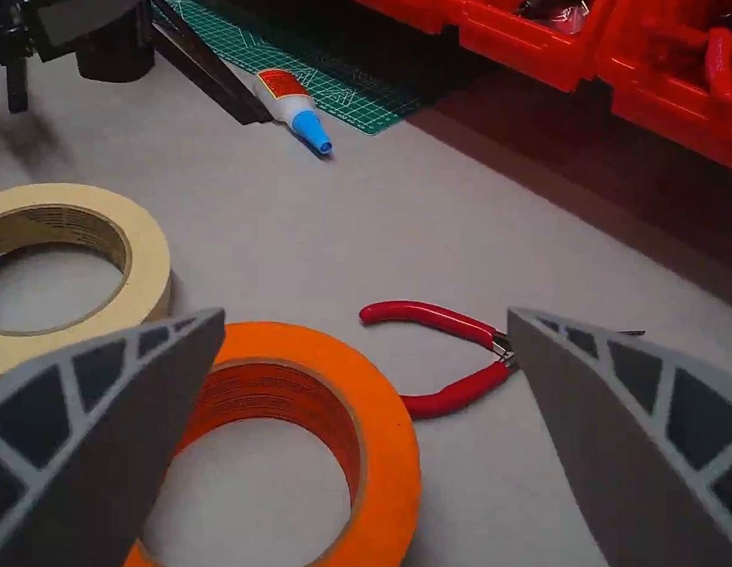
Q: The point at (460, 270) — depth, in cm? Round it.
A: 32 cm
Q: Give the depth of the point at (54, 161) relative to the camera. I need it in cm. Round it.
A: 36 cm
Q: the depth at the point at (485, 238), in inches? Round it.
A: 14 in
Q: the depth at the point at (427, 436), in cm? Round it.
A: 25 cm
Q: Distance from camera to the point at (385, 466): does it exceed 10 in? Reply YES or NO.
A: NO
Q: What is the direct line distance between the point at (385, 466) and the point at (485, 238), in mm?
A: 183 mm
